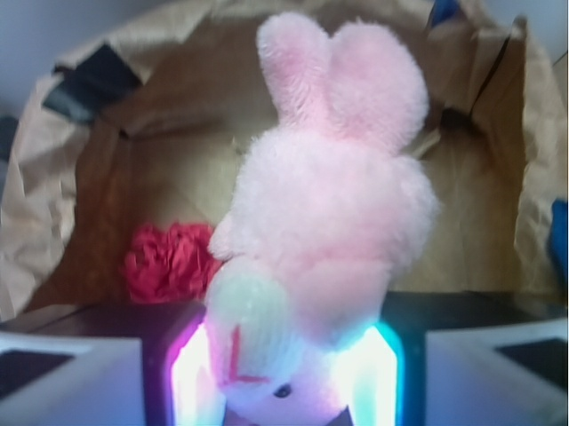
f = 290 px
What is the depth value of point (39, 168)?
11.5 cm
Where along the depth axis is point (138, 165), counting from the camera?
21.8 cm
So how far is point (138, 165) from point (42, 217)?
10.8 cm
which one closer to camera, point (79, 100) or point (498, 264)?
Point (79, 100)
